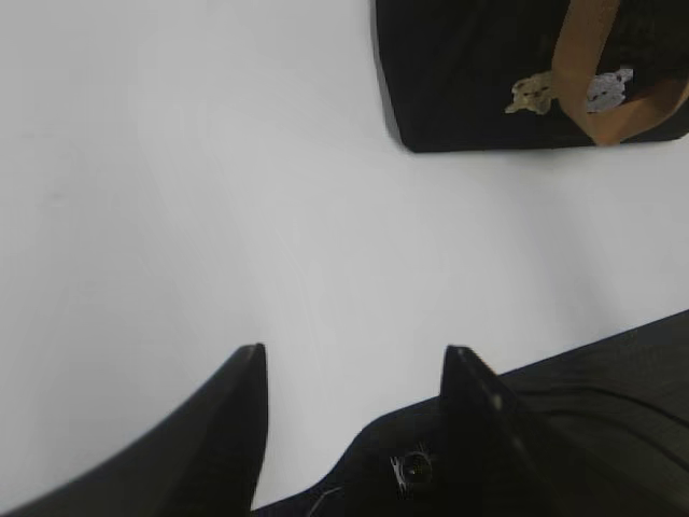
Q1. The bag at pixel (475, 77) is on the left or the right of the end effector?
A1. Hmm, right.

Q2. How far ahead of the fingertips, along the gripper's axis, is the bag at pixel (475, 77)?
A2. I'd say 21.2 centimetres.

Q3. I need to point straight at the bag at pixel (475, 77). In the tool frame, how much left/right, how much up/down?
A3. Move 6.8 centimetres to the right and 5.6 centimetres up.

